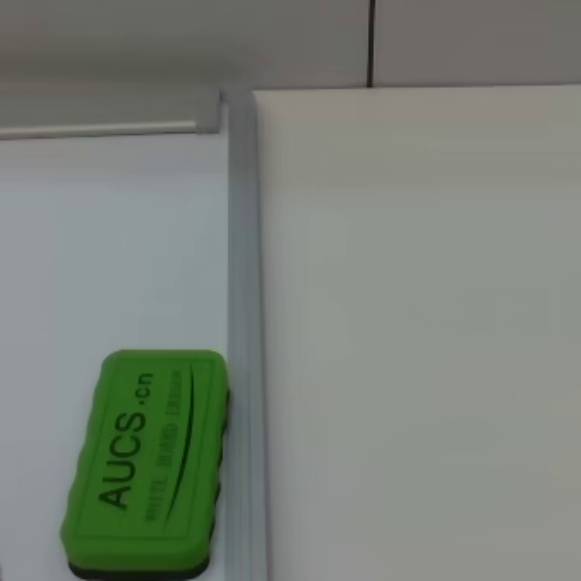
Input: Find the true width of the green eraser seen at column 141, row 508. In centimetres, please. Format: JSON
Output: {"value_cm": 5.8}
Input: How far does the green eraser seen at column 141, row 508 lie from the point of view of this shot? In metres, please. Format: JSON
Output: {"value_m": 0.418}
